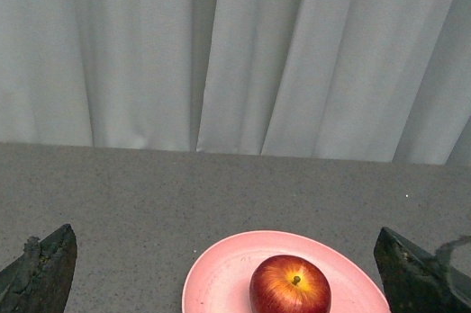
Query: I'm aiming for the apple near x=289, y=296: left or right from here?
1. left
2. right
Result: 2
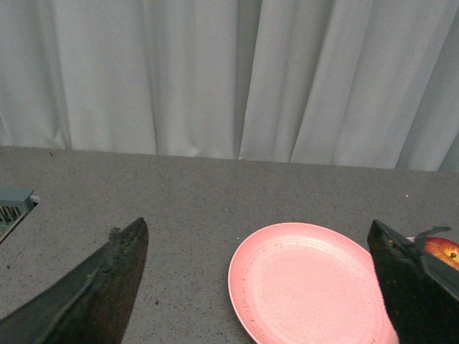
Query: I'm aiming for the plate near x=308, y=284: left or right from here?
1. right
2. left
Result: 1
